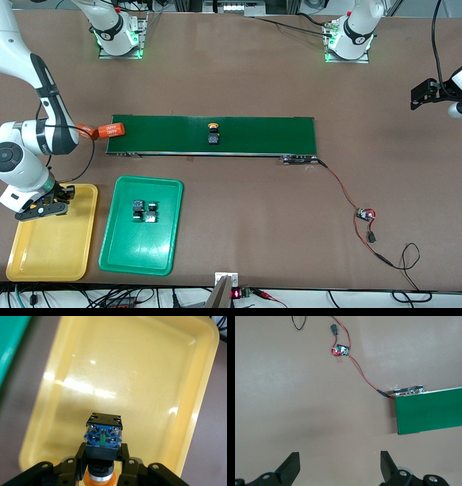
> Let me know the depth of the yellow tray near (117,368). No need to be exact.
About 24 centimeters
> Find the depth of the yellow-orange-capped button near (103,445). No need to be exact.
About 13 centimeters
> From the camera, how far is the point at (132,419)? No need to be exact.
About 25 centimeters
> Which is more close to camera, the point at (104,408) or the point at (202,428)?
The point at (104,408)
> For this image, determine the depth of the point at (99,380). No need to be exact.
About 23 centimeters
